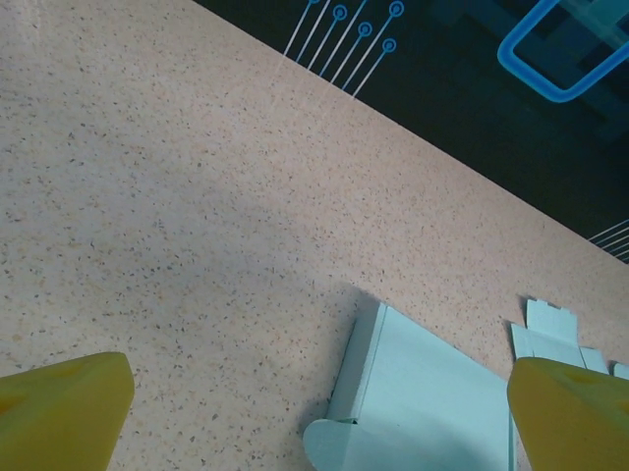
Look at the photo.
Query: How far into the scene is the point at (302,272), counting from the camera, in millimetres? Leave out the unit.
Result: 352
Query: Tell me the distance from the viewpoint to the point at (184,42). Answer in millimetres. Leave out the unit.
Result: 433
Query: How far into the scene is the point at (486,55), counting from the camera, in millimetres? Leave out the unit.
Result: 474
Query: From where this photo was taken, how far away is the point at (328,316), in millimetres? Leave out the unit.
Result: 341
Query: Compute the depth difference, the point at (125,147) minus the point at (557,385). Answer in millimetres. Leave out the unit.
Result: 253
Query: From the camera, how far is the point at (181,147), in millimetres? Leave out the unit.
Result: 357
